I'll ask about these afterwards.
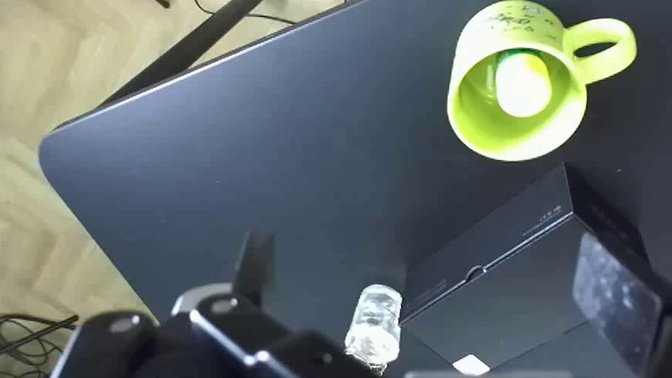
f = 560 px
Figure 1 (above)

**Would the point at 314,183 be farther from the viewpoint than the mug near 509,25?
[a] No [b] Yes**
b

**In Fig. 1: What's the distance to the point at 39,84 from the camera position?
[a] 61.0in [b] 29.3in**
a

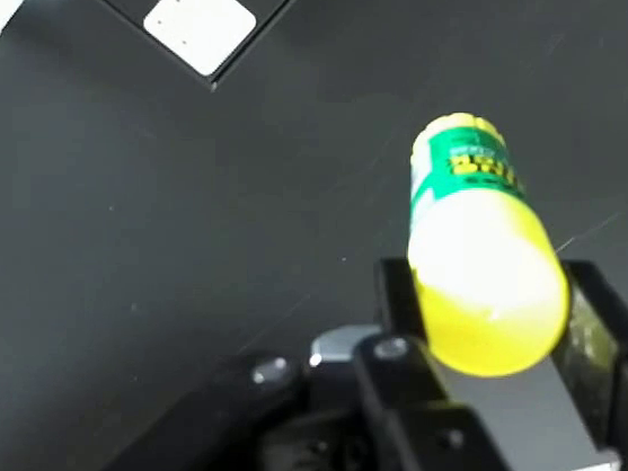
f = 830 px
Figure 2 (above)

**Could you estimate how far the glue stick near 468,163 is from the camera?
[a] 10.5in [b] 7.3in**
b

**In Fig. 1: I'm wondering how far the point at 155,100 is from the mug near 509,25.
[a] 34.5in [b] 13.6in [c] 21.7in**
b

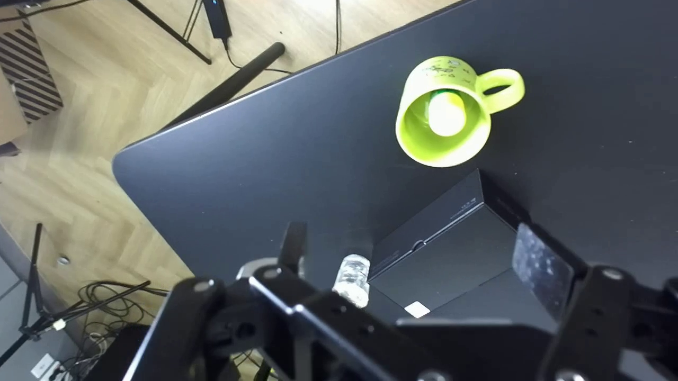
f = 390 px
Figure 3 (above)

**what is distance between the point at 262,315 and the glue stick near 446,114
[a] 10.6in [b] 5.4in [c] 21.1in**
a

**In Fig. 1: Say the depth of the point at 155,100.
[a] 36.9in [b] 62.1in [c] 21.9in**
c

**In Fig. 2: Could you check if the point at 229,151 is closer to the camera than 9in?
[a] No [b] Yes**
a

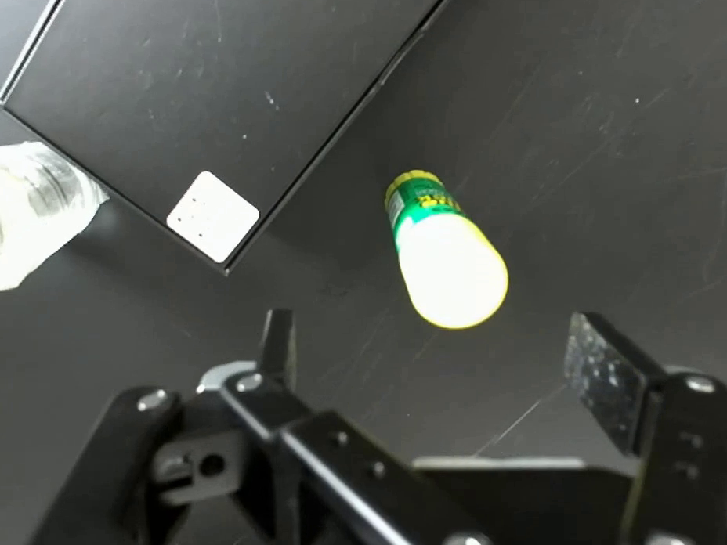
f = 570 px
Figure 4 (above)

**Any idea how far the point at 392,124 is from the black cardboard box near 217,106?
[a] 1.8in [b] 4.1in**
b

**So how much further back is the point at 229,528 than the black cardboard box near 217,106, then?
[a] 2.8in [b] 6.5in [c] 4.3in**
b

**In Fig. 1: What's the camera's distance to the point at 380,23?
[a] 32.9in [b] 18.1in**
b

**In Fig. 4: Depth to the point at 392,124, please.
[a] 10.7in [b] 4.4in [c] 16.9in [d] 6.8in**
a

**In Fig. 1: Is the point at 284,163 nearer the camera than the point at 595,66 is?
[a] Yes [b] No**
b

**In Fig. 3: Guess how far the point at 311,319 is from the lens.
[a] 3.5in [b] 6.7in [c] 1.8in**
a

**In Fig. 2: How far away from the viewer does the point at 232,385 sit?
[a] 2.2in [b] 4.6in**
b

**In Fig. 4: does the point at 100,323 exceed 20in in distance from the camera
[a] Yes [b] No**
b

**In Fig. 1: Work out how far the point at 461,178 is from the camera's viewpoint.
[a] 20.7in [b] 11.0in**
a

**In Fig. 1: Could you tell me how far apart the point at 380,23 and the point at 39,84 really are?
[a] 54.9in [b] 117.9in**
a

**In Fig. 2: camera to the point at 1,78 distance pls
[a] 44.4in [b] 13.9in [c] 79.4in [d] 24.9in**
b

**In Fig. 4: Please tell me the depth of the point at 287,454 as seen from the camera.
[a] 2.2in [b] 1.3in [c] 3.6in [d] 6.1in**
c

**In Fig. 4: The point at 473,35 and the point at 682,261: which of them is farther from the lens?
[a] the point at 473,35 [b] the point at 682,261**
b

